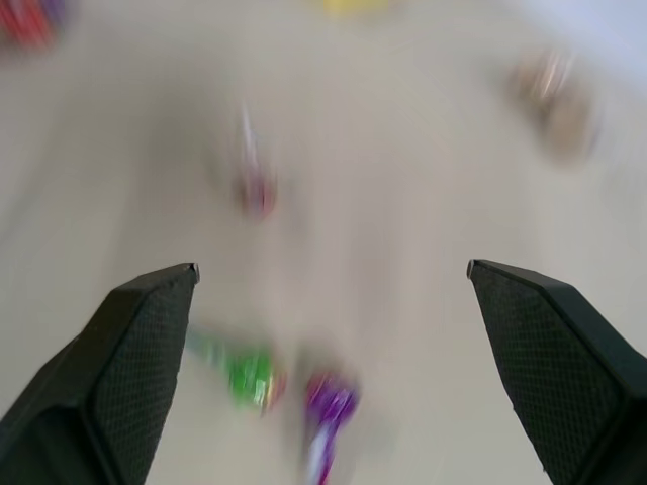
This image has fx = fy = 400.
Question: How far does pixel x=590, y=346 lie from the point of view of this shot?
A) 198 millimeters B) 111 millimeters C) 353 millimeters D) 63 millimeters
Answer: D

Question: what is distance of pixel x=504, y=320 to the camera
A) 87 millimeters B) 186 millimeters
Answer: A

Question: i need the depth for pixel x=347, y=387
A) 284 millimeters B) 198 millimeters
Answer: B

